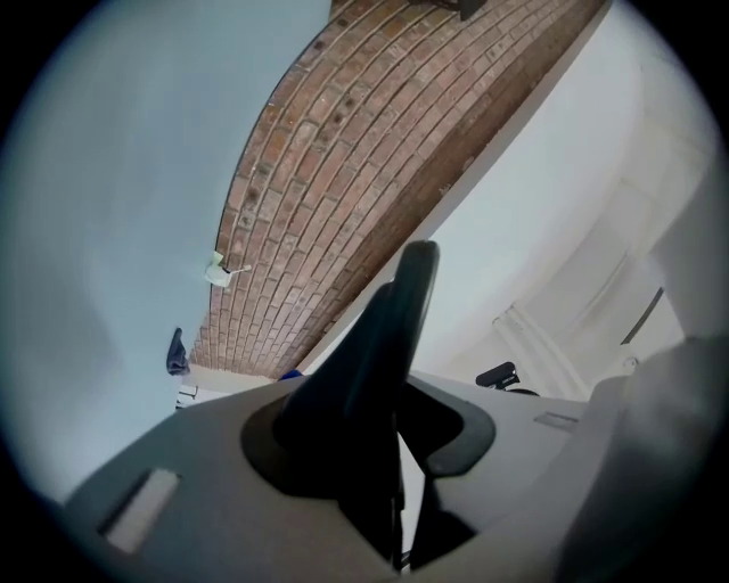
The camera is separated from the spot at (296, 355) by 123.6 centimetres.
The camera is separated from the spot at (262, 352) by 111.0 centimetres.
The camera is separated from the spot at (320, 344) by 106.7 centimetres.
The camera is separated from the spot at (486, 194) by 51.7 centimetres.
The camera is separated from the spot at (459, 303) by 97.6 centimetres.
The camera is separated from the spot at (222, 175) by 34.7 centimetres.
